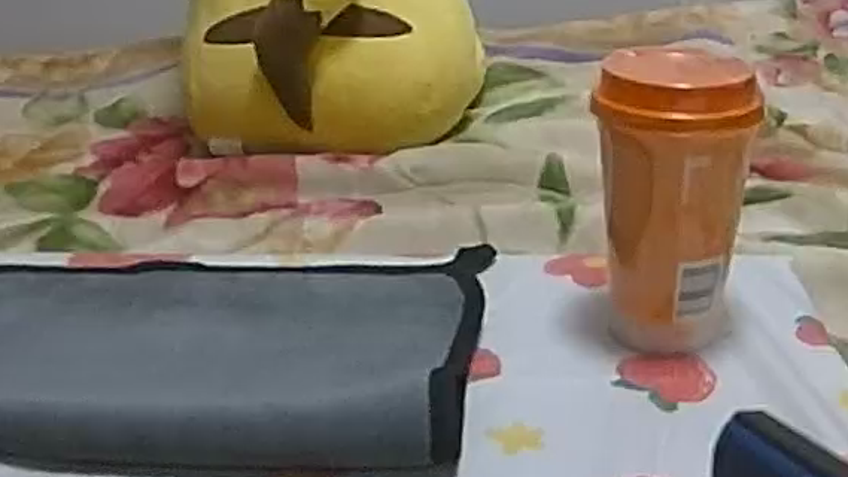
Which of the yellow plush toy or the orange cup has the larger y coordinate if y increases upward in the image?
the yellow plush toy
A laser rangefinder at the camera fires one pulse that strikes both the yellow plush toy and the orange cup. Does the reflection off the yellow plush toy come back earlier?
no
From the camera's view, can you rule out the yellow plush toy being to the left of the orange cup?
no
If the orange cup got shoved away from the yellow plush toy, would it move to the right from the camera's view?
yes
